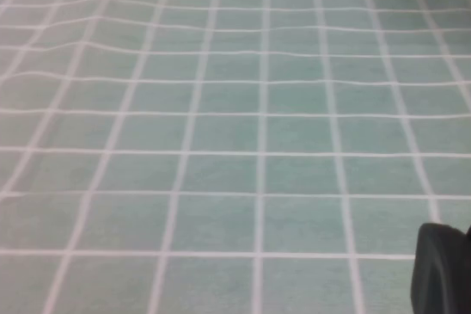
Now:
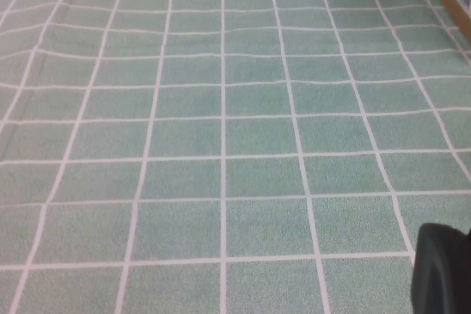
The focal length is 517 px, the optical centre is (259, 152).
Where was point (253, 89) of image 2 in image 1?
[292, 87]
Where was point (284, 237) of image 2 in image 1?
[319, 236]
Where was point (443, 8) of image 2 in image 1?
out of view
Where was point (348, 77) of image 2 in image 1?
[390, 79]
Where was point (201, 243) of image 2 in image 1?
[237, 237]
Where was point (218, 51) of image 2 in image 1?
[260, 48]
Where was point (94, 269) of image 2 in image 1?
[132, 257]
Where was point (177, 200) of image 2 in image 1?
[214, 194]
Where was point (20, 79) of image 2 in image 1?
[67, 70]
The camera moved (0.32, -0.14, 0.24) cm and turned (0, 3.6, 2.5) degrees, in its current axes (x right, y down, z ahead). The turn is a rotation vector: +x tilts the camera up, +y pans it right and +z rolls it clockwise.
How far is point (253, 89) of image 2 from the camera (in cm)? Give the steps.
In image 1: (292, 87)
Lens distortion: small
Corrected for the turn = (292, 87) rotated by (0, -3.6, -2.5) degrees = (257, 86)
Disparity in x = 257 - 253 = 4 px, too small to triangulate
Estimated depth ~ 37.4 cm
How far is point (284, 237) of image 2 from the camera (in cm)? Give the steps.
In image 1: (319, 236)
Lens distortion: small
Corrected for the turn = (319, 236) rotated by (0, -3.6, -2.5) degrees = (290, 234)
Disparity in x = 290 - 284 = 6 px, too small to triangulate
Estimated depth ~ 27.0 cm
